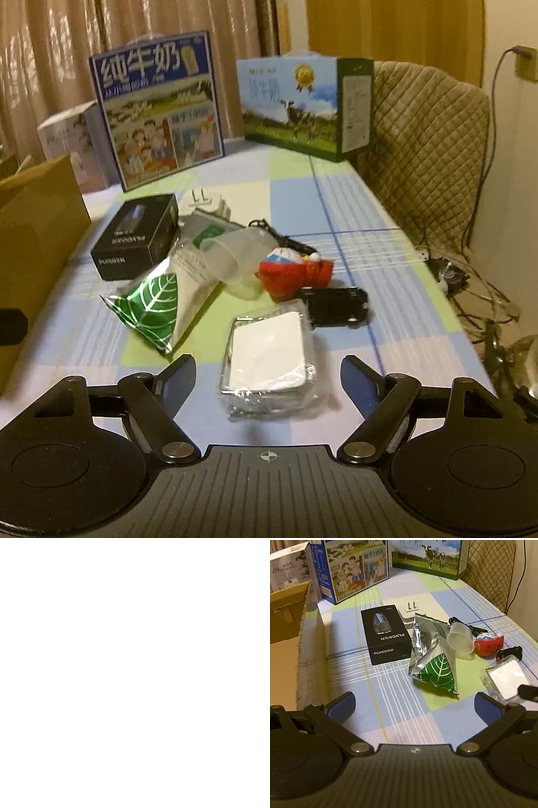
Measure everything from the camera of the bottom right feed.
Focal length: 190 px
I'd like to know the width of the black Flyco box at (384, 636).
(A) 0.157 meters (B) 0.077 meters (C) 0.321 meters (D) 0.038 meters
(B) 0.077 meters
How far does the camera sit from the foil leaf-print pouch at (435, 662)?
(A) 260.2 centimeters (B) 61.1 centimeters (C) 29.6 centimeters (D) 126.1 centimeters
(C) 29.6 centimeters
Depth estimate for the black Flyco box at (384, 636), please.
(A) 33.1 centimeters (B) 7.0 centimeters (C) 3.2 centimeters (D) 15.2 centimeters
(A) 33.1 centimeters
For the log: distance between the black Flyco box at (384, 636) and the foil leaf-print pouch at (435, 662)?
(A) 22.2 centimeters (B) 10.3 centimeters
(B) 10.3 centimeters
